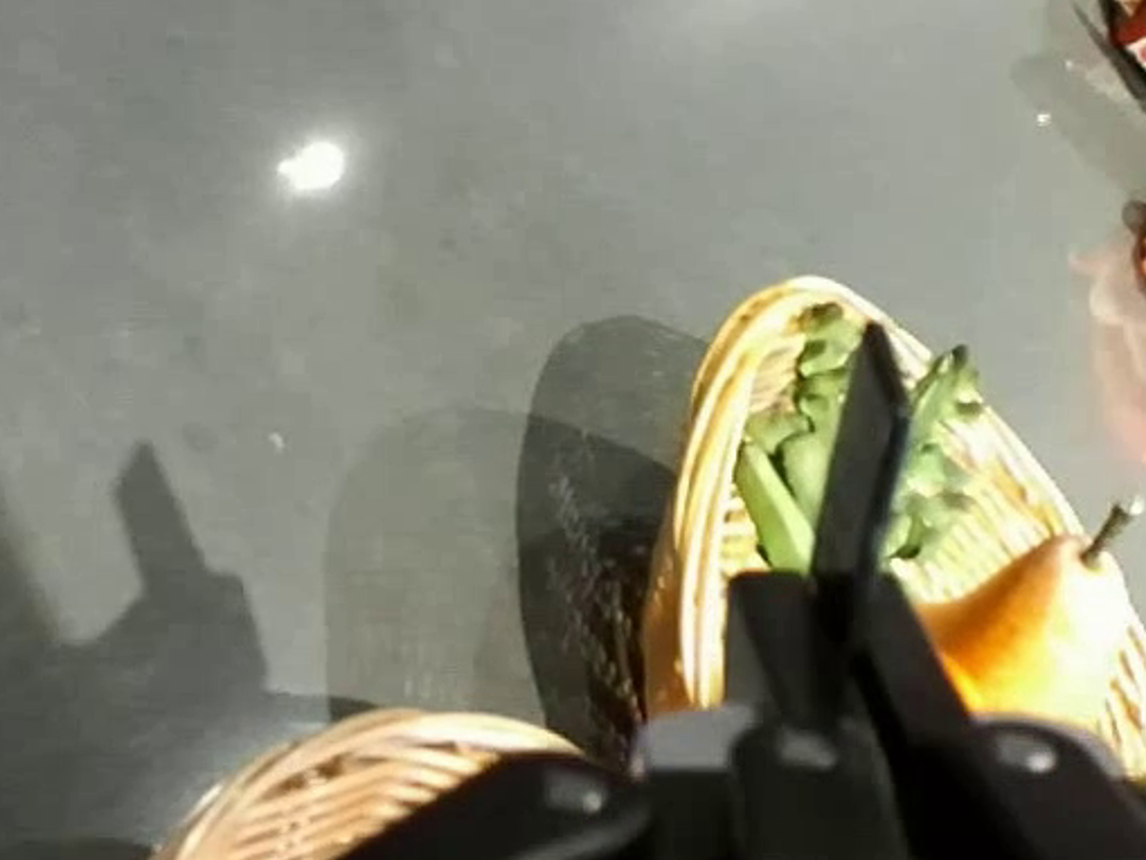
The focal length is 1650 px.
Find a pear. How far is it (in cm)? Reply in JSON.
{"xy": [1034, 629], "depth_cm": 32.8}
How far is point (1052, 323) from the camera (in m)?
0.602
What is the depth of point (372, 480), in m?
0.360
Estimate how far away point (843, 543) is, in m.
0.164
